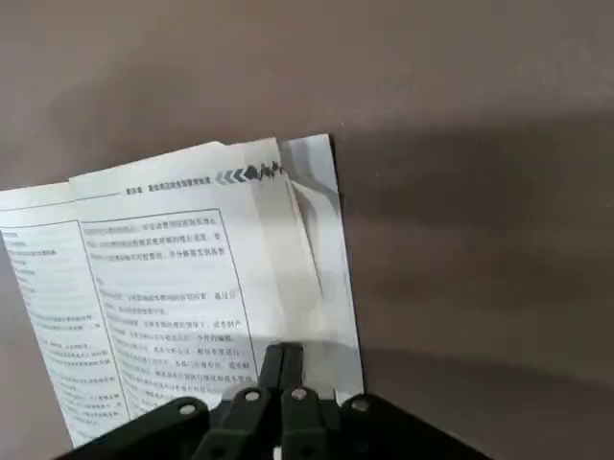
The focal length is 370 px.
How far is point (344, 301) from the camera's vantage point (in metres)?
0.143

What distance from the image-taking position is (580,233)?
3.76 inches

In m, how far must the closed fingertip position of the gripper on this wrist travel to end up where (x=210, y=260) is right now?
0.054

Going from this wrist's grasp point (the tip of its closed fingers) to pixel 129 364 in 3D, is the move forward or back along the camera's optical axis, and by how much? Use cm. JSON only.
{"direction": "forward", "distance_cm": 5.5}

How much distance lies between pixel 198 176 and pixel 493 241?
114 mm

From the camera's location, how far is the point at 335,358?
0.148 metres

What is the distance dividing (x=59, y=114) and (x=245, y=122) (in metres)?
0.169

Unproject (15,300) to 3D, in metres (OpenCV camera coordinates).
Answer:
(-0.213, 0.050, 0.268)

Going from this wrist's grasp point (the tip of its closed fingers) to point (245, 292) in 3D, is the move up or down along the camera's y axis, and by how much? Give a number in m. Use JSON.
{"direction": "up", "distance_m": 0.029}

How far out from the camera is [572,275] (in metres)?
0.099

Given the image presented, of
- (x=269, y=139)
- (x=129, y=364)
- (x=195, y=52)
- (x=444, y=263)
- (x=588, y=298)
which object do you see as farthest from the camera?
(x=129, y=364)

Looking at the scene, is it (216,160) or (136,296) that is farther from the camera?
(136,296)

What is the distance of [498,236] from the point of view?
0.108 metres

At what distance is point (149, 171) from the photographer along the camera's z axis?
166mm

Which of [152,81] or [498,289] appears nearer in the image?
[498,289]

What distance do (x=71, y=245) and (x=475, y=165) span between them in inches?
8.66

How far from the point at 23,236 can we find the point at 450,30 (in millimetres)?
266

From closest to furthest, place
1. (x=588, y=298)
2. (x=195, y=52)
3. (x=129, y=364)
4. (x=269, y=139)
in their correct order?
(x=588, y=298)
(x=269, y=139)
(x=195, y=52)
(x=129, y=364)

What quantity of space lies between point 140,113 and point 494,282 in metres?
0.189

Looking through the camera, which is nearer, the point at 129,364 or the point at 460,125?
the point at 460,125

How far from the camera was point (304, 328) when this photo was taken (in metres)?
0.147

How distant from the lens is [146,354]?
197 millimetres

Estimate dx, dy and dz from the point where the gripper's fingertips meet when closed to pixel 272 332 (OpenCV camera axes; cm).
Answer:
(-0.6, -1.2, 0.1)

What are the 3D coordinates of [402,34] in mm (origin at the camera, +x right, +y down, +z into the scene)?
(28, -59, 110)

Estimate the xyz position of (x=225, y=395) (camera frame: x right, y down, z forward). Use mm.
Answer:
(-35, 69, 156)

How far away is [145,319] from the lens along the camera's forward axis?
0.190 metres

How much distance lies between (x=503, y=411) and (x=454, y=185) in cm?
7.5
